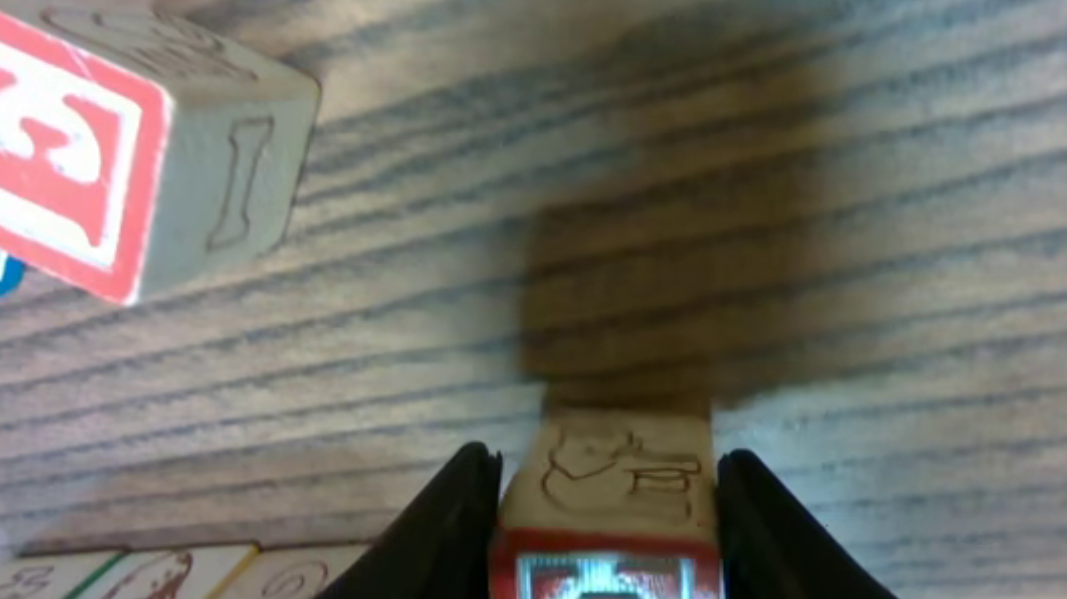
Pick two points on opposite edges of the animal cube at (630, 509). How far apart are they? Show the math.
Physical size ≈ 2.6 cm
Edges: (501, 509), (714, 509)
Size in pixels = 714 − 501 = 213 px
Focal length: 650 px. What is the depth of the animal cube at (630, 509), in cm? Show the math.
Depth = focal length × physical size / size in pixels = 650 × 2.6 / 213 = 7.9 cm
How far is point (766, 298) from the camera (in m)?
0.103
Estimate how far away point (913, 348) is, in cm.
10.2
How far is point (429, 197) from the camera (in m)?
0.106
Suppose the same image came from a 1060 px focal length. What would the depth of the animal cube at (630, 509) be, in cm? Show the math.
Depth = focal length × physical size / size in pixels = 1060 × 2.6 / 213 = 12.9 cm
